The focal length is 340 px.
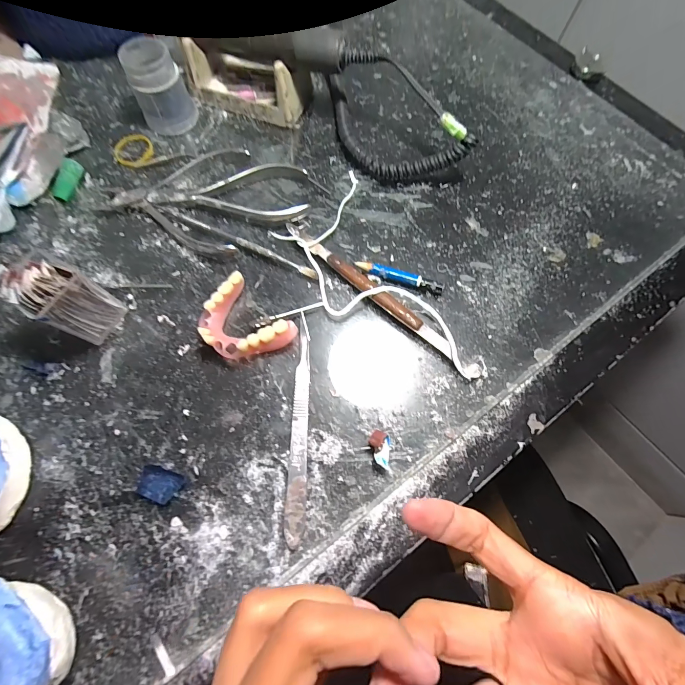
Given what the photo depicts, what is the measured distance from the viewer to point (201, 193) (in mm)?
264

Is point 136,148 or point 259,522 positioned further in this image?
point 136,148

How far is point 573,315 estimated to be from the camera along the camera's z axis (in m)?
0.248

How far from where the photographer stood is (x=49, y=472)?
20.0 cm

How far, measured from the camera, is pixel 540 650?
122 mm

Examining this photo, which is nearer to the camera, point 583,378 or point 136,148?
point 583,378

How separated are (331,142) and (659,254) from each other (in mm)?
283

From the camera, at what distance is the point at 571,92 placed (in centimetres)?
33.0

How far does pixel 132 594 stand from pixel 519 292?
30.9cm

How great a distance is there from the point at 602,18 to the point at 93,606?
2.687ft

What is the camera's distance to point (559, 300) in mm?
252

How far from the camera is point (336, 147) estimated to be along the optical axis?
0.299 m

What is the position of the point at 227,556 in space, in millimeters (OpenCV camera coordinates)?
(-64, 119, 188)

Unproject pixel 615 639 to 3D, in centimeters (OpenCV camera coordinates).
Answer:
(9.0, 9.8, 11.2)

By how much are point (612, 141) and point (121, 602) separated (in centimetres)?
50.4

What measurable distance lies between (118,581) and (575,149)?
1.531 feet

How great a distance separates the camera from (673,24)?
42.3cm

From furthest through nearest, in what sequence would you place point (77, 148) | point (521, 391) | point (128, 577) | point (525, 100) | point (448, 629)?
1. point (525, 100)
2. point (77, 148)
3. point (521, 391)
4. point (128, 577)
5. point (448, 629)

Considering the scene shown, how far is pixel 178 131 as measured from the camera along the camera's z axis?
29.4 centimetres

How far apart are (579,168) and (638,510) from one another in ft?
3.286

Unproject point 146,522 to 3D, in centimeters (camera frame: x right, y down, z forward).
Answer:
(-11.1, 10.2, 19.3)

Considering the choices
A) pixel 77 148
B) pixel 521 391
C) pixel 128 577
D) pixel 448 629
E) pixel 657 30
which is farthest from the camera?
pixel 657 30

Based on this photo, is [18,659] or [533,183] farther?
[533,183]
